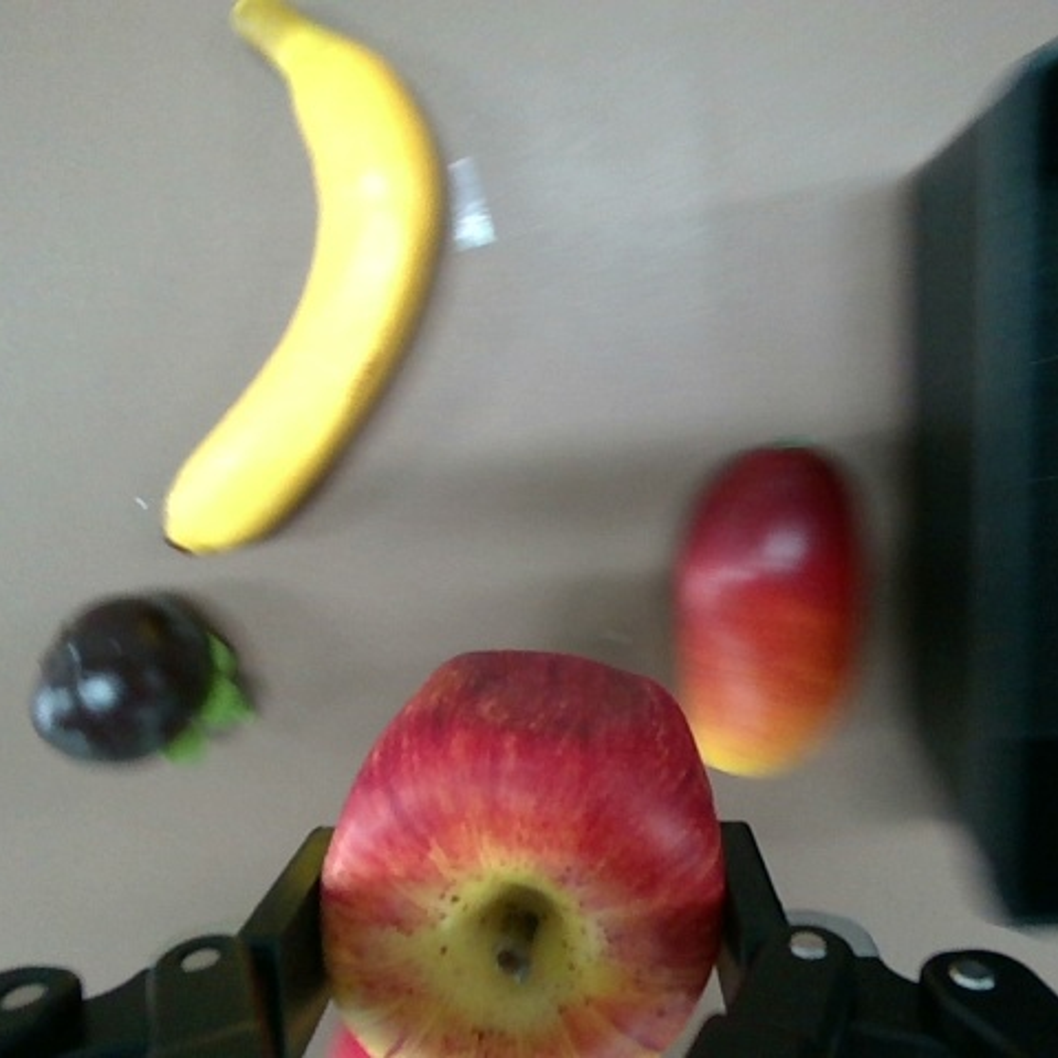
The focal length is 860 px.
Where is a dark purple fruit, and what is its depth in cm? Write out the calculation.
Position in the image: (131, 677)
Endpoints: (134, 593), (145, 760)
Apparent size = √((145 - 134)² + (760 - 593)²) = 167 px
Physical size ≈ 6.0 cm
Depth = focal length × physical size / apparent size = 860 × 6.0 / 167 = 30.9 cm
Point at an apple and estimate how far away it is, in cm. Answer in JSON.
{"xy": [525, 847], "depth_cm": 11.8}
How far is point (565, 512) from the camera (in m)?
0.32
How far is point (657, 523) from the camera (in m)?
0.33
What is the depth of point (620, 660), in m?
0.34
